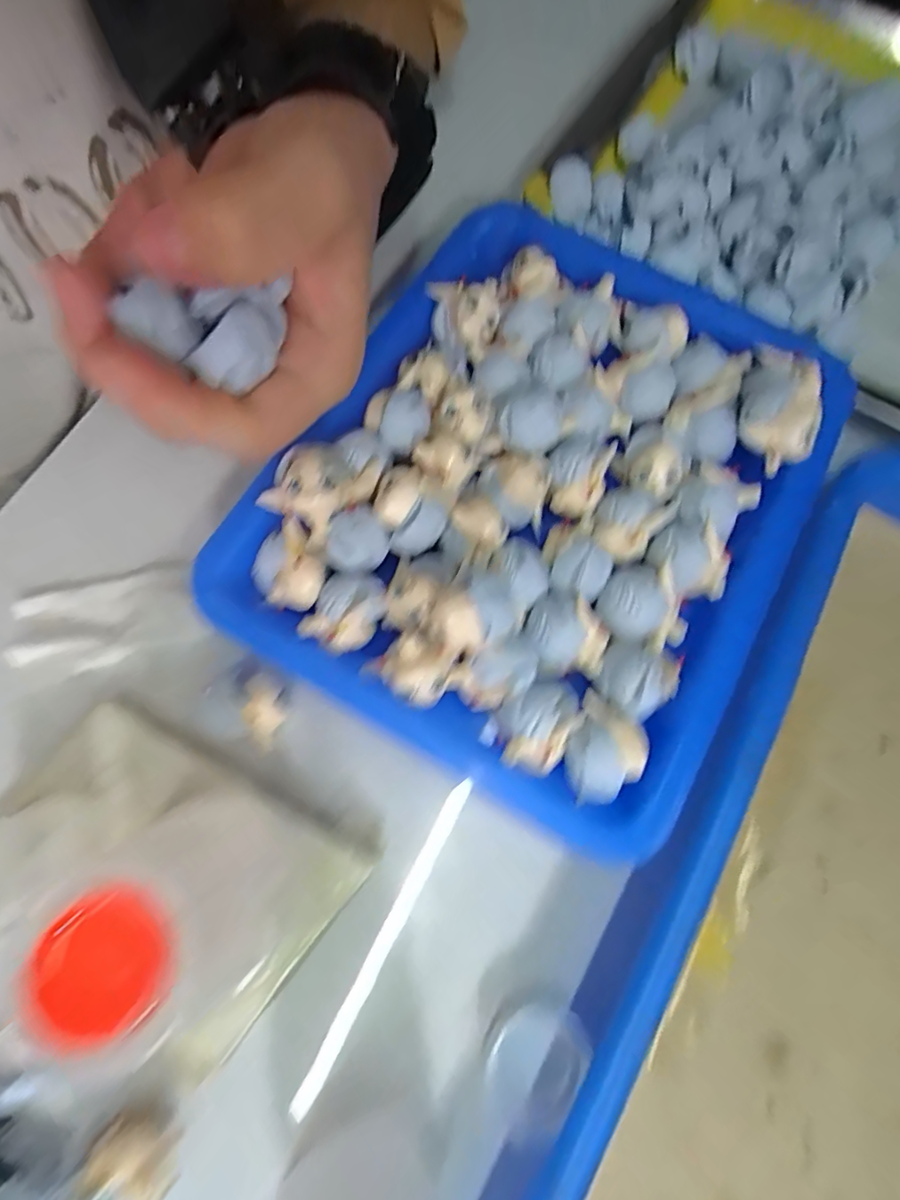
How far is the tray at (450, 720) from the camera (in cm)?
20.0
